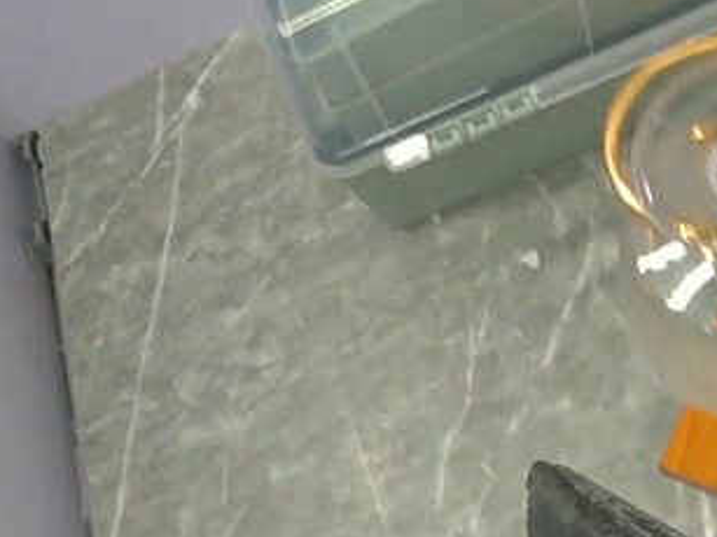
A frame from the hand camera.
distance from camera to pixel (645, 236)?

I'd estimate 259mm.

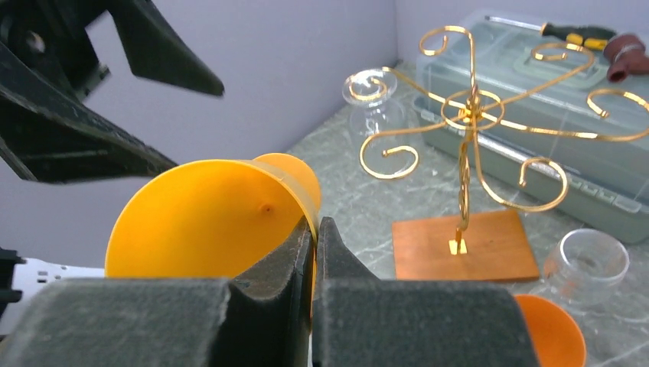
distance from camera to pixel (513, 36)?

I'd estimate 541mm.

